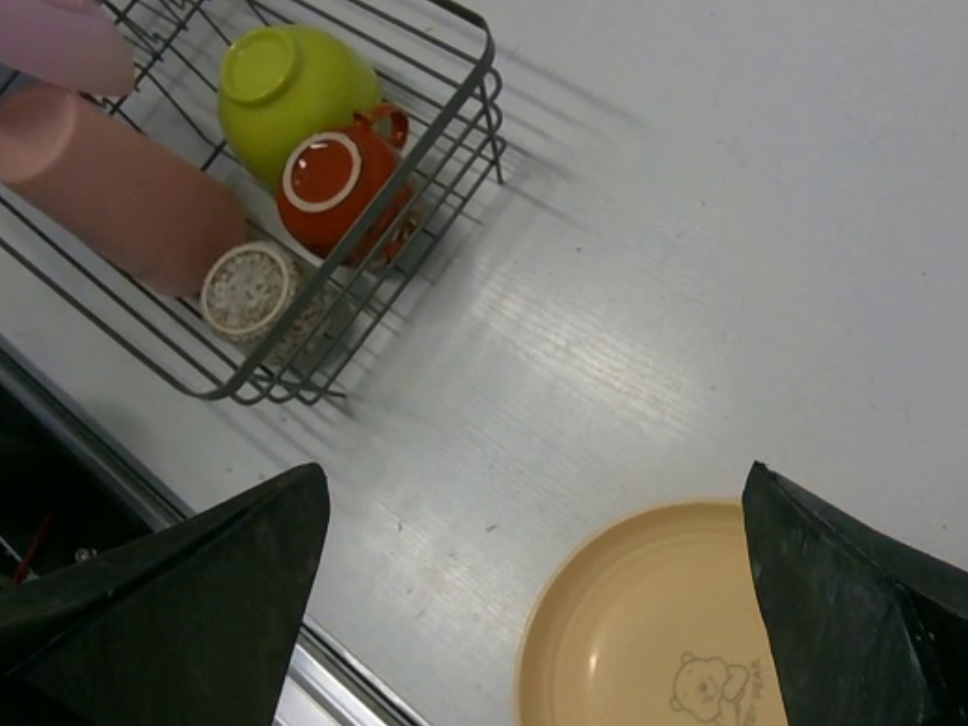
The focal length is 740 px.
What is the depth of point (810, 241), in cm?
42.9
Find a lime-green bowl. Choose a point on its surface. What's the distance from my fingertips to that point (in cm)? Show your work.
Where the fingertips would meet: pixel (532, 483), depth: about 14.9 cm
Lime-green bowl: pixel (293, 80), depth: about 44.0 cm
Ahead = object depth - fingertip depth = 44.0 - 14.9 = 29.1 cm
Right of the fingertips: about -15.5 cm
Down from the fingertips: about -20.7 cm
Total distance = sqrt(ahead^2 + right^2 + down^2) = sqrt(29.1^2 + (-15.5)^2 + (-20.7)^2) = 38.9 cm
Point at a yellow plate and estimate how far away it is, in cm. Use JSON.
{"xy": [652, 723], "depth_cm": 38.4}
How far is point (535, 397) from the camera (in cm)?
44.4
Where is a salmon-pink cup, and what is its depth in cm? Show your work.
Pixel: (123, 192)
Opposite edges: (79, 238), (145, 136)
Size in the image = sqrt((145 - 79)^2 + (238 - 136)^2) = 121 px
Physical size: about 6.9 cm
Distance from the camera = focal length * physical size / size in the image = 740 * 6.9 / 121 = 42.2 cm
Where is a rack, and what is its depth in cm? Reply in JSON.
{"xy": [181, 4], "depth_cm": 58.8}
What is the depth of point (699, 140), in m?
0.46
